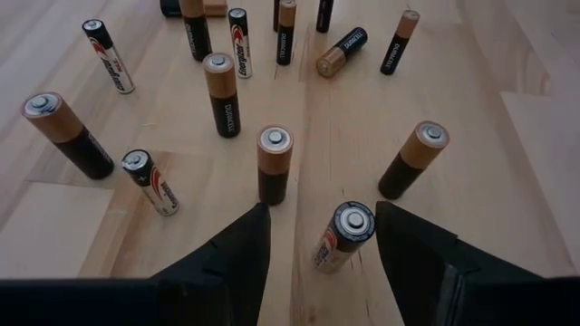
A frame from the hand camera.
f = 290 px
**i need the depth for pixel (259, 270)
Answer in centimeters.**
8.6

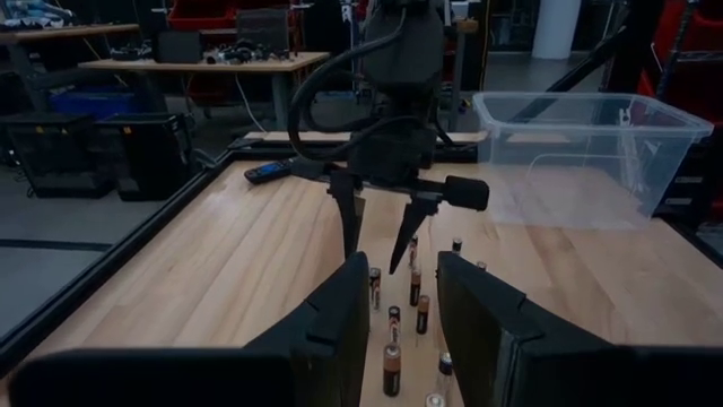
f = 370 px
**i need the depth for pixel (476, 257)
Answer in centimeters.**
45.8

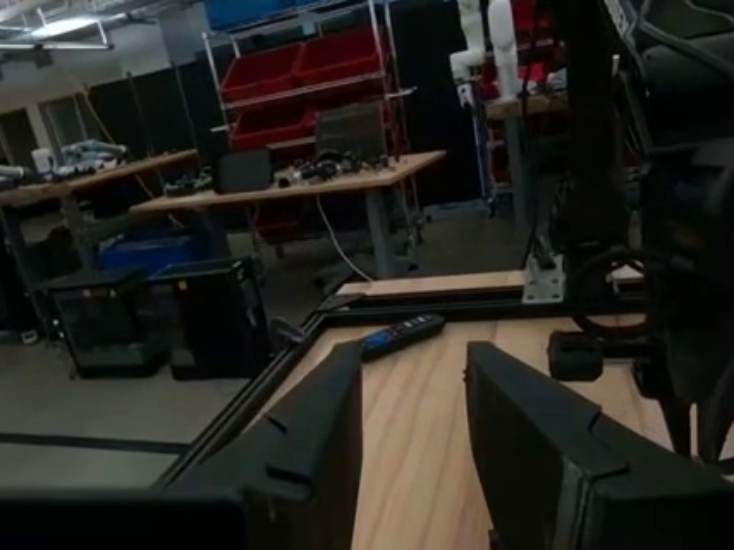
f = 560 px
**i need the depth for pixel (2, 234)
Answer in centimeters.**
349.1

